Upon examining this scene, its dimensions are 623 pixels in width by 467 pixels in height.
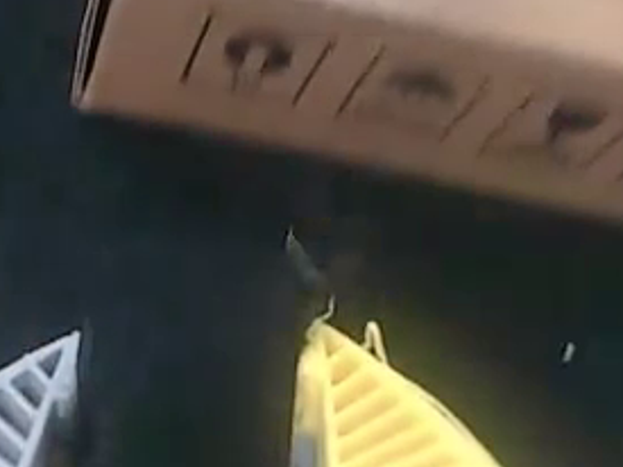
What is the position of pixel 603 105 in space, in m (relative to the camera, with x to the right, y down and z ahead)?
(0.053, -0.024, 0.194)

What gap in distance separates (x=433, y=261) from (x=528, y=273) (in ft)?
0.069

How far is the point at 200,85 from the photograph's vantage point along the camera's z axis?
0.633 ft

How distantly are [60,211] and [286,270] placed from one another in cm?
4.5

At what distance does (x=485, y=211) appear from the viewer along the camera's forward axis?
0.731 ft

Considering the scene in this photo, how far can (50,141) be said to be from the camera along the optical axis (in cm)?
19.5

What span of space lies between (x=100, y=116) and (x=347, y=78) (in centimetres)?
5.0

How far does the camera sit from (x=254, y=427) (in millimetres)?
185

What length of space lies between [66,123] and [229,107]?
0.032 metres

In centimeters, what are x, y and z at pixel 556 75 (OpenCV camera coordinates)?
(4.2, -2.8, 18.5)

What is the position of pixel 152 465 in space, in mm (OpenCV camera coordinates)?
(-27, 39, 176)

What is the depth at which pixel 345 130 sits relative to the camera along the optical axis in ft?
0.673

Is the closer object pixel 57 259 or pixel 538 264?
pixel 57 259

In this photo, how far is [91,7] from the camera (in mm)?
183

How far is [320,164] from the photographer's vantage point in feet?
0.698

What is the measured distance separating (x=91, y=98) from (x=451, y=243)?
0.079m

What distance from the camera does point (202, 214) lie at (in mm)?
199

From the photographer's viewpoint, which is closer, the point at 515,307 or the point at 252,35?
the point at 252,35

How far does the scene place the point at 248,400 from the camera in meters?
0.187

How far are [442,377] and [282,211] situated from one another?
0.044 m
